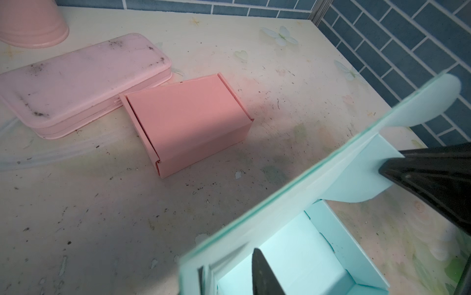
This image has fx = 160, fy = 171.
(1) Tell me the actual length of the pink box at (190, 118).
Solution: About 15.6 cm
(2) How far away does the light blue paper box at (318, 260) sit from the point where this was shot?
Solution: About 22.7 cm
